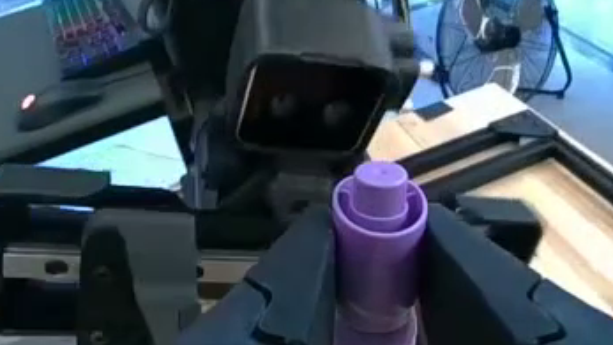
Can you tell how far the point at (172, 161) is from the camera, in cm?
82.6 cm
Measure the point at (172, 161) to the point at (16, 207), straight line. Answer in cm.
66.9 cm
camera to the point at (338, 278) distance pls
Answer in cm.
9.7 cm
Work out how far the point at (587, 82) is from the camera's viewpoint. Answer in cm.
239.2 cm
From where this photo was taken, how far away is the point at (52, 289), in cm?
18.1 cm
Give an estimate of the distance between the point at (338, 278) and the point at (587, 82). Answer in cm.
262.4 cm
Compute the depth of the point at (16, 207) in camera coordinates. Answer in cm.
16.7 cm
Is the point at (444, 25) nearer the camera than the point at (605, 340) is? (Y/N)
N
